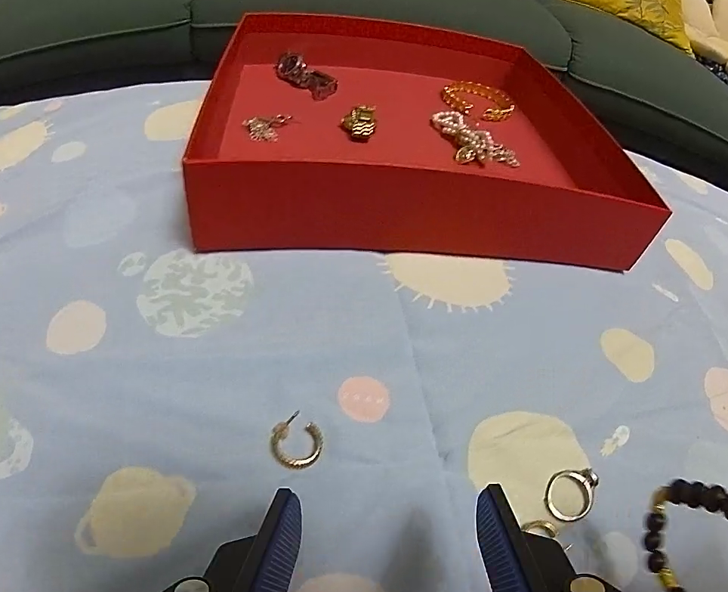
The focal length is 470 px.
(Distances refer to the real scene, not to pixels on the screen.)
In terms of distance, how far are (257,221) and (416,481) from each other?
0.12 m

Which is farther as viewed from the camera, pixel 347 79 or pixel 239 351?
pixel 347 79

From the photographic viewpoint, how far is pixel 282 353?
0.581 ft

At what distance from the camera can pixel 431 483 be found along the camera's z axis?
0.15 metres

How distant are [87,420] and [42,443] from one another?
0.02 m

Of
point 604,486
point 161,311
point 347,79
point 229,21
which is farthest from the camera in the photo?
point 229,21

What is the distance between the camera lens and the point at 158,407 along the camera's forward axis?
0.15 meters

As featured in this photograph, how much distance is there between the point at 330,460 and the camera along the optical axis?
0.15 m

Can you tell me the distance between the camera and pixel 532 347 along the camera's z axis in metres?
0.20

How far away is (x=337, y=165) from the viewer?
17.8 cm

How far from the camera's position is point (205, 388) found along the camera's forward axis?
6.39 inches

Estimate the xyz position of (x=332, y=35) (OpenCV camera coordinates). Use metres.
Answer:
(-0.028, -0.216, 0.344)

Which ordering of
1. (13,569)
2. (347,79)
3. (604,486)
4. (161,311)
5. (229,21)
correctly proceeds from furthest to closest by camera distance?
(229,21) → (347,79) → (161,311) → (604,486) → (13,569)

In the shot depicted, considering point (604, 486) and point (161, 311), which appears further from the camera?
point (161, 311)

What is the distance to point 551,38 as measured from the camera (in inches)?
29.93

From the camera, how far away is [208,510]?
133mm

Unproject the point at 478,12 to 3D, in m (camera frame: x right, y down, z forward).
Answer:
(0.195, -0.534, 0.734)

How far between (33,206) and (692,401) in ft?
1.22

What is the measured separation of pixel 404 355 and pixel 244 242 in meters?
0.09

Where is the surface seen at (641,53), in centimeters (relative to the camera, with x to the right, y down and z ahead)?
(58.5, -57.2, 80.3)

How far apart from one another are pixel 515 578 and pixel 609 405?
13.5 centimetres

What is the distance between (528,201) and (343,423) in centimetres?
12.6

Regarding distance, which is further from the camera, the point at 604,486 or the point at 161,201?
the point at 161,201
